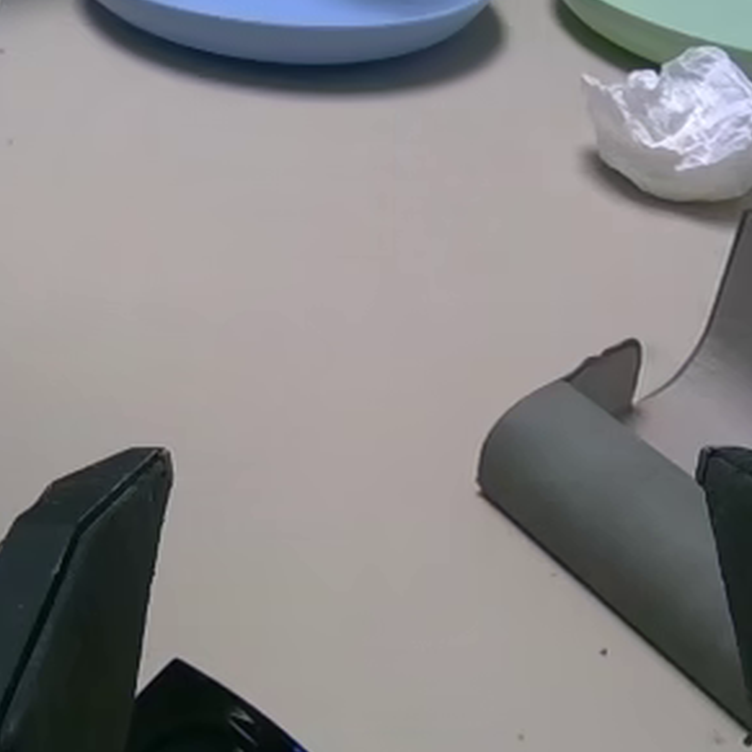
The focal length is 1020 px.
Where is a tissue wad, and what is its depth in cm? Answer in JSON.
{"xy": [686, 127], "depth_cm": 33.8}
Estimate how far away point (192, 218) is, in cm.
31.5
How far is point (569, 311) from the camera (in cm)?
30.1
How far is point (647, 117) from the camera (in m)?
0.341
